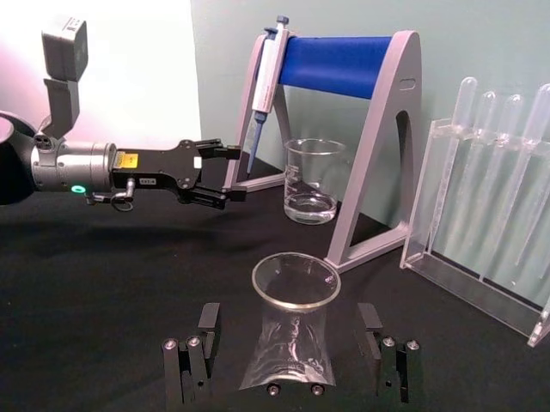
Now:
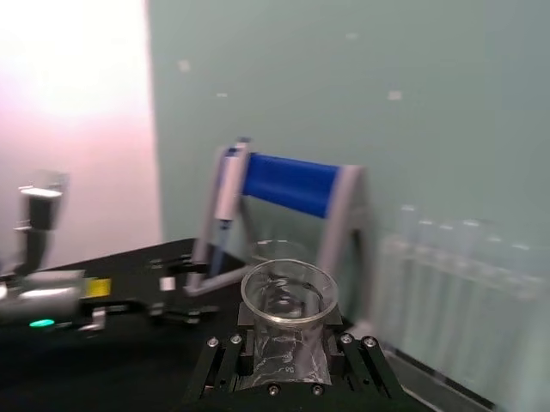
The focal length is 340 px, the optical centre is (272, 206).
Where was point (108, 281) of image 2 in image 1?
[138, 155]
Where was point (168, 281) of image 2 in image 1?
[196, 161]
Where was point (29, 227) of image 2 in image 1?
[49, 77]
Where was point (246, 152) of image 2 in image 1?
[284, 33]
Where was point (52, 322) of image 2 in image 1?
[85, 189]
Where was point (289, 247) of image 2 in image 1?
[327, 144]
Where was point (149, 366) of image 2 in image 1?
[181, 248]
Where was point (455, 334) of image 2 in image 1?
[507, 232]
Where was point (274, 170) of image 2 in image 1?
[315, 51]
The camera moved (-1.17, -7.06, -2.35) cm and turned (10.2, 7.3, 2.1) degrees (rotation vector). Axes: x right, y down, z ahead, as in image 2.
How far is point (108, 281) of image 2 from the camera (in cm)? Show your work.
Same point in image 1: (138, 155)
Lens distortion: small
Corrected for the turn = (138, 155) rotated by (-10.2, -7.3, -2.1) degrees = (86, 221)
Parallax in y = 221 - 281 = -60 px
Pixels from centre = 221 - 206 = 15 px
Depth = (focal length * move down - pixels from centre * move ahead) / parallax = (340 * (-7.06) - 15 * (-2.35)) / (-60) = (-2400.4 - (-35.25)) / (-60) = -2365.15 / (-60) = 39.4 cm
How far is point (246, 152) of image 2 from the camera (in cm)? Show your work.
Same point in image 1: (284, 33)
Lens distortion: small
Corrected for the turn = (284, 33) rotated by (-10.2, -7.3, -2.1) degrees = (236, 103)
Parallax in y = 103 - 152 = -49 px
Pixels from centre = 103 - 206 = -103 px
Depth = (focal length * move down - pixels from centre * move ahead) / parallax = (340 * (-7.06) - (-103) * (-2.35)) / (-49) = (-2400.4 - 242.05) / (-49) = -2642.45 / (-49) = 53.9 cm
